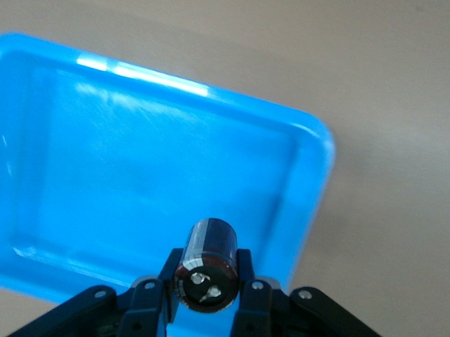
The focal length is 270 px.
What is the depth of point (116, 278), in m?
0.317
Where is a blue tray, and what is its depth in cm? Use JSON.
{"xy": [121, 152], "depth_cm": 28.6}
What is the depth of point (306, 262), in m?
0.299
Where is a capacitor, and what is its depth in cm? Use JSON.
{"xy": [205, 277], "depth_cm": 11.9}
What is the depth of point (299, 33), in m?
0.254
